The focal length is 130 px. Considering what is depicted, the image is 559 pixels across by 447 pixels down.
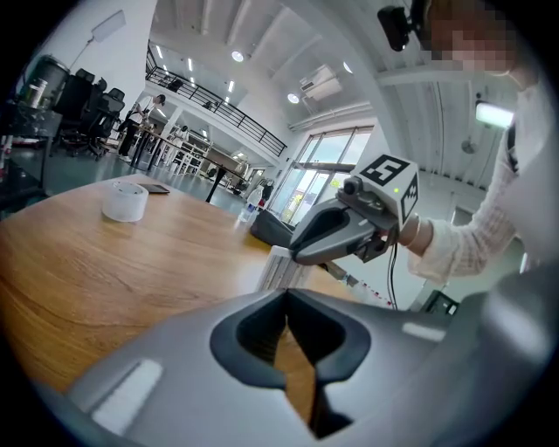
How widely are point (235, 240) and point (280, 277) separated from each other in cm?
33.5

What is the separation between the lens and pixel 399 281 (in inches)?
62.74

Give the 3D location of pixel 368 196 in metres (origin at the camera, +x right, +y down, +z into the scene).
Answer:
(0.115, -0.035, 0.157)

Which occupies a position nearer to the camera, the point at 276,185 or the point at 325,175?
the point at 325,175

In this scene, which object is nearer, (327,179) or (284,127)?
(327,179)

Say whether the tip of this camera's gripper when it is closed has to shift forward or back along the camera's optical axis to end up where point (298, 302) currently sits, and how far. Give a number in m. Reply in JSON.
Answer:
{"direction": "back", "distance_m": 0.021}

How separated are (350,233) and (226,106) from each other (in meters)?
6.599

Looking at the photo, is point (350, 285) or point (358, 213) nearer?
point (358, 213)

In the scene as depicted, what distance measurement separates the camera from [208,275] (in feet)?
0.747

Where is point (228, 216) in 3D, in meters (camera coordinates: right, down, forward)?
(-0.287, -0.032, 0.668)

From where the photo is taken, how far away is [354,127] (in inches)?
140.75

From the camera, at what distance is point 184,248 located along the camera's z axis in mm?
254

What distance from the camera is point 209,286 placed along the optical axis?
204 mm

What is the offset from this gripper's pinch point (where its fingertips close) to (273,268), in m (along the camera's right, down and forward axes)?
(-0.018, 0.001, 0.041)

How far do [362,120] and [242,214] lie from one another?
4854 mm

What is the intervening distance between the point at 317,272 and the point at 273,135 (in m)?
6.466

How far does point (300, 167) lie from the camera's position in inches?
196.06

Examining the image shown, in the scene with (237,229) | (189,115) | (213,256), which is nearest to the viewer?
(213,256)

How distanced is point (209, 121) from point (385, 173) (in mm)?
6180

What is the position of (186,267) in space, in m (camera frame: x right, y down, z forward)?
(-0.182, 0.085, 0.210)

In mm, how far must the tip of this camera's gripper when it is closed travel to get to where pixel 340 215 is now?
125

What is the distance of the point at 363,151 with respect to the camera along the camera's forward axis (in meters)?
2.833

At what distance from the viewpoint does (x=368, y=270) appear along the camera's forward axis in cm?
205.5

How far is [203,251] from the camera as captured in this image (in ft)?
0.948

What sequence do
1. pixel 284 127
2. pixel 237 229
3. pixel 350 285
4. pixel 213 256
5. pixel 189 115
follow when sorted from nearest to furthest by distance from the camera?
pixel 213 256 < pixel 237 229 < pixel 350 285 < pixel 189 115 < pixel 284 127

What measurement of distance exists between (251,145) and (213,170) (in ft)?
6.532

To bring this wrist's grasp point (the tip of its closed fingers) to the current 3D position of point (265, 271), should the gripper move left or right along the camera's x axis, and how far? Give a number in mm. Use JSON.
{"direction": "left", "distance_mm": 28}
